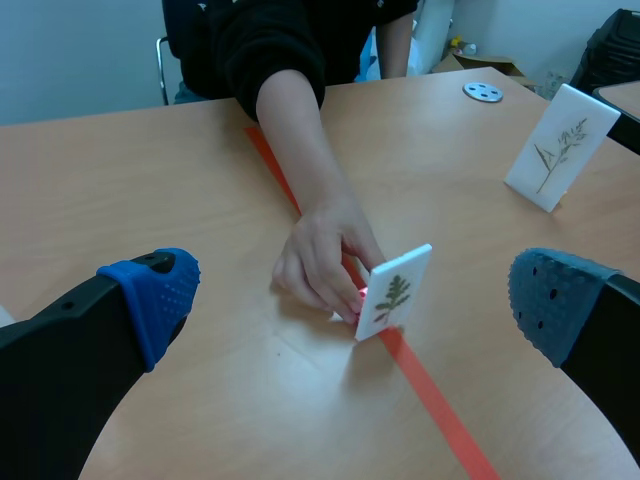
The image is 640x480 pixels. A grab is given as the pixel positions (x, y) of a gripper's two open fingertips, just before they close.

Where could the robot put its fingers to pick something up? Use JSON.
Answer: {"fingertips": [[355, 303], [432, 266]]}

